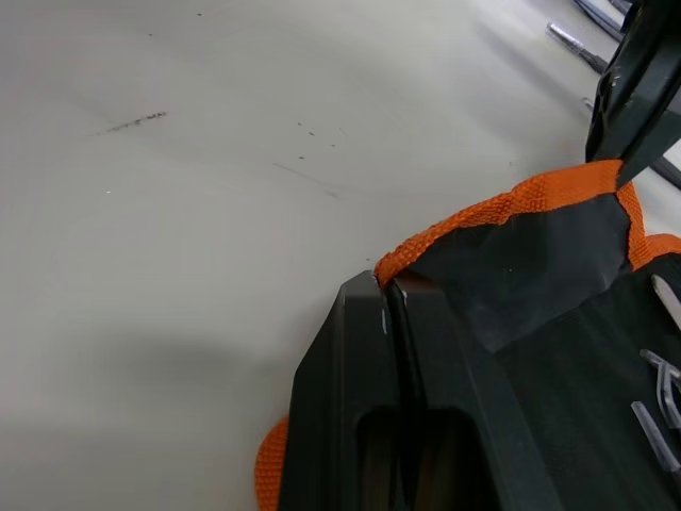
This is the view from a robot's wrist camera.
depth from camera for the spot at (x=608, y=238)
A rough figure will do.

0.16 m

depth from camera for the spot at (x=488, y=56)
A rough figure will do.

0.20 m

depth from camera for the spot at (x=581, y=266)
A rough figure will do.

0.14 m

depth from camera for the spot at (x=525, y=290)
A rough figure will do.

0.13 m

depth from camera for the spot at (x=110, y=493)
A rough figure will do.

0.07 m

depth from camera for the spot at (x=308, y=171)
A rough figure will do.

0.12 m

